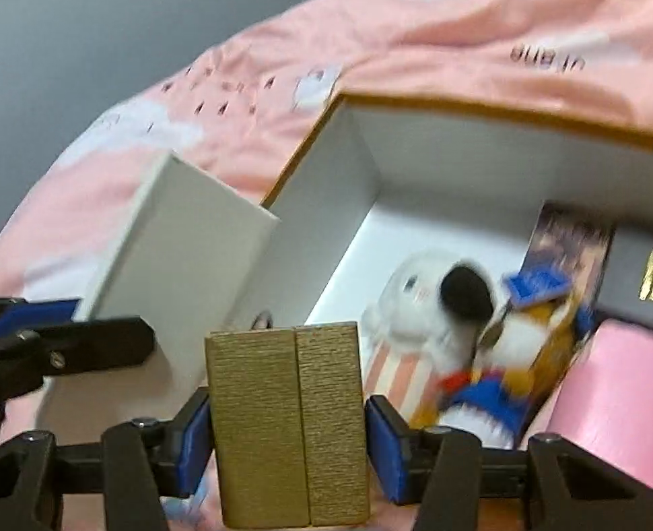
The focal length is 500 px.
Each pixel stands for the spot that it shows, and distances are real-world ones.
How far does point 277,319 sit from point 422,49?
1.132ft

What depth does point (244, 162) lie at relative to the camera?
0.46 m

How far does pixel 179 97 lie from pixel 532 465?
2.037 feet

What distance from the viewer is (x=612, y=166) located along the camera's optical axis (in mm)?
283

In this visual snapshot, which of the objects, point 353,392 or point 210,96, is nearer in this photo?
point 353,392

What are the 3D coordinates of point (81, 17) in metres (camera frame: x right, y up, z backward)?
(-0.663, 0.695, -1.158)

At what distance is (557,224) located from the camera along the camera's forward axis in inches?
13.22

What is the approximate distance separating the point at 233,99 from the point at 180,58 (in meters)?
1.03

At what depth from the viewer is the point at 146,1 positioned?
51.02 inches

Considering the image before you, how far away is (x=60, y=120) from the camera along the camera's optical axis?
1211 millimetres

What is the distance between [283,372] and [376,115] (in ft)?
0.94

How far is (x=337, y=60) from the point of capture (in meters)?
0.54

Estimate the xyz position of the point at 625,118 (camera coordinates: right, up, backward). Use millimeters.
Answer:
(257, 126, -365)

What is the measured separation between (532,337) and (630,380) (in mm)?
62

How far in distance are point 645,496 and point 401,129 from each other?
0.33 meters

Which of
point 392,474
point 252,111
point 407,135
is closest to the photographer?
point 392,474

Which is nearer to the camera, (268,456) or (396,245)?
(268,456)

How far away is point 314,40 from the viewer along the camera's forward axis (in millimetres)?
587

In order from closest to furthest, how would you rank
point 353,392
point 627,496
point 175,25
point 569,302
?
point 627,496, point 353,392, point 569,302, point 175,25

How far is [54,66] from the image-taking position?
1145 millimetres

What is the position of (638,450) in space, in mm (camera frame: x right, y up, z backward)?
(162, -92, -210)

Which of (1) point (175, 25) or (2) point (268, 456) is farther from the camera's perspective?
(1) point (175, 25)

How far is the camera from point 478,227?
15.10 inches
